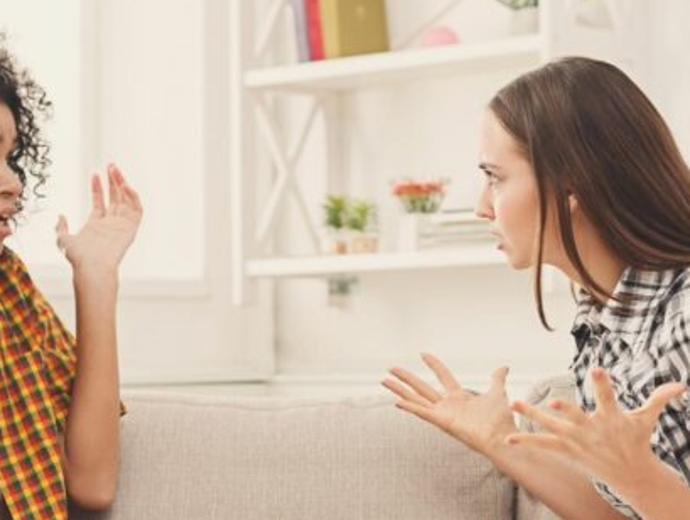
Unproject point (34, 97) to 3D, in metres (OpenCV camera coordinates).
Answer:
(-0.41, -0.22, 2.37)

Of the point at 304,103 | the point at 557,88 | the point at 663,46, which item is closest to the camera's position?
the point at 557,88

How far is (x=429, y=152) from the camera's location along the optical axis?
12.8ft

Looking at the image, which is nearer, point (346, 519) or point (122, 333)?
point (346, 519)

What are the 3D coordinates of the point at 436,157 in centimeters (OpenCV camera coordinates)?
(20, -22, 389)

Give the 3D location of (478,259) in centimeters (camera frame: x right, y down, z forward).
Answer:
(27, 0, 352)

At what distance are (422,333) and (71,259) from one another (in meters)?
1.73

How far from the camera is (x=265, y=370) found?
13.7 ft

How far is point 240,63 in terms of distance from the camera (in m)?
3.90

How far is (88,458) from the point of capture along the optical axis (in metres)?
2.23

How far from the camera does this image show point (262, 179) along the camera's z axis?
4144 millimetres

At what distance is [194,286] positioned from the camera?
407 centimetres

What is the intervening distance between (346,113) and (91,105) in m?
0.58

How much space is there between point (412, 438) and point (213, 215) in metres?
1.87

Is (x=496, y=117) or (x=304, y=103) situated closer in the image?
(x=496, y=117)

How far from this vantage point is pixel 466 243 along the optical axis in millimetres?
3624

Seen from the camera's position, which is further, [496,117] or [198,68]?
[198,68]

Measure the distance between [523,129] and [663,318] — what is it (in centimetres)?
29

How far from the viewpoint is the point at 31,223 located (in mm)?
3962

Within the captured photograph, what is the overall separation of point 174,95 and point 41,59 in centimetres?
31

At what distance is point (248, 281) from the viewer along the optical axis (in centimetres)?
389

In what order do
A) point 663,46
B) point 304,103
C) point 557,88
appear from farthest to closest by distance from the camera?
point 304,103, point 663,46, point 557,88

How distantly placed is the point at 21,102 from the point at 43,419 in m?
0.43
